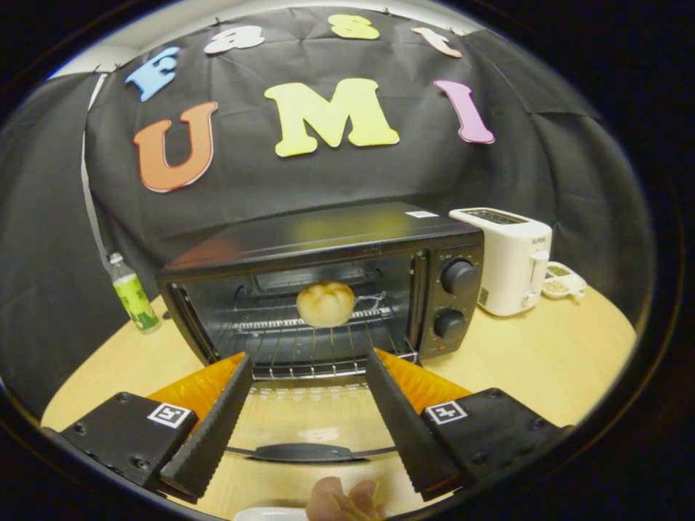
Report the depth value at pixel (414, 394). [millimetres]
91 millimetres
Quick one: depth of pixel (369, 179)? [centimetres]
58.3 centimetres
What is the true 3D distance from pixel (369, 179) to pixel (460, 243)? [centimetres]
45.0 centimetres
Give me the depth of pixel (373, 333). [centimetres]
29.2 centimetres
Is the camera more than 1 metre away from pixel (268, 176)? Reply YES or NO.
NO
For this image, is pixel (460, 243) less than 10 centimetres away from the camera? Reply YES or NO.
NO
